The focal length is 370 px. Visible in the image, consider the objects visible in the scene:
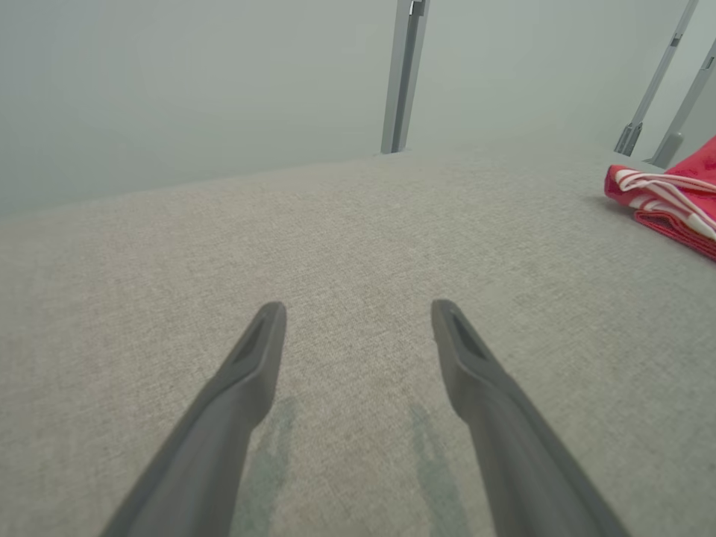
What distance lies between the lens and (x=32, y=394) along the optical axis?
125 mm

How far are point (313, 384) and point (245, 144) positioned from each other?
21.65 inches

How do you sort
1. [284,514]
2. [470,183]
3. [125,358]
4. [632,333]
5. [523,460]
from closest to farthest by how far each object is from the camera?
[523,460], [284,514], [125,358], [632,333], [470,183]

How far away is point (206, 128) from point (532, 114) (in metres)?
0.791

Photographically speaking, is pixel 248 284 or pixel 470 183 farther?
pixel 470 183

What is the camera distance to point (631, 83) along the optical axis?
1.099m

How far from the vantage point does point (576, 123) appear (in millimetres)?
1066

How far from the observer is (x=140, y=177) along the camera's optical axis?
54.7cm

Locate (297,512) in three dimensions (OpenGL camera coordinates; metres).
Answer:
(-0.018, -0.071, -0.102)

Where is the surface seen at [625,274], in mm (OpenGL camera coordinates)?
(161, -3, -216)

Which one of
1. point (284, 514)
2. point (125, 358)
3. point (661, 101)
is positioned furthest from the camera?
point (661, 101)

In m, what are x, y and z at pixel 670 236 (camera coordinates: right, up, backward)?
(0.231, 0.024, -0.263)

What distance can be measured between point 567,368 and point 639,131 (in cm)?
151.0

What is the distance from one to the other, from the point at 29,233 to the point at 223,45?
1.347 feet

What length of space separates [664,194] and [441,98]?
0.578m

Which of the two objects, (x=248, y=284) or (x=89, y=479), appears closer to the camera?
(x=89, y=479)

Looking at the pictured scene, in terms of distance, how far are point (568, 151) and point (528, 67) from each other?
1.722 feet

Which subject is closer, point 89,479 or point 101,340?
point 89,479

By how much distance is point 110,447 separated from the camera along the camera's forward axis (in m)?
0.113

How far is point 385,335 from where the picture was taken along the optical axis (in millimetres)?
159

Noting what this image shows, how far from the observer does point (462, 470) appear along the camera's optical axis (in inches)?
4.56

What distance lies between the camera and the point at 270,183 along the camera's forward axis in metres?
0.293

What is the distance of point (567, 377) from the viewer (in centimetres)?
14.9
